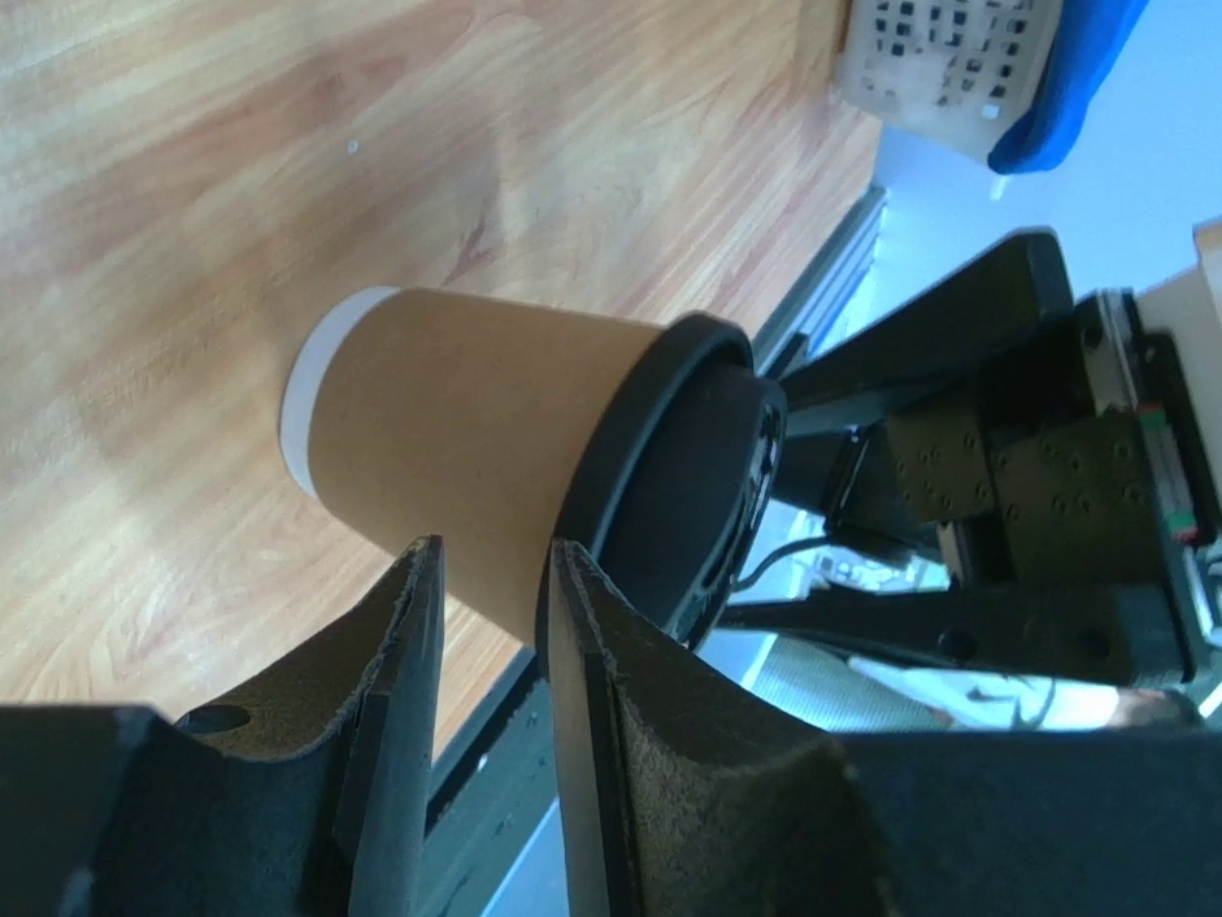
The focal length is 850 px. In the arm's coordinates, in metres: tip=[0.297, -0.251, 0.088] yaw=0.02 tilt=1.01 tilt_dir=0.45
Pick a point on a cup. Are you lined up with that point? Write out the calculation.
Cup: pixel (477, 430)
Where the gripper would land if lowered vertically: (204, 437)
Error right in the image ≈ 0.025 m
Error up in the image ≈ 0.009 m
Image right, in the arm's axes = (cos(yaw), sin(yaw)) = (cos(0.02), sin(0.02)) = (1.000, 0.020)
Image up, in the arm's axes = (-sin(yaw), cos(yaw)) = (-0.020, 1.000)
Move = error right * image right + error up * image up = 0.025 * (1.000, 0.020) + 0.009 * (-0.020, 1.000) = (0.025, 0.009) m
Target = tip + move = (0.297, -0.251) + (0.025, 0.009) = (0.322, -0.242) m
Length of the move = sqrt(0.025^2 + 0.009^2) = 0.027 m
Lined up (within 0.02 m)? 0.027 >= 0.02, so no
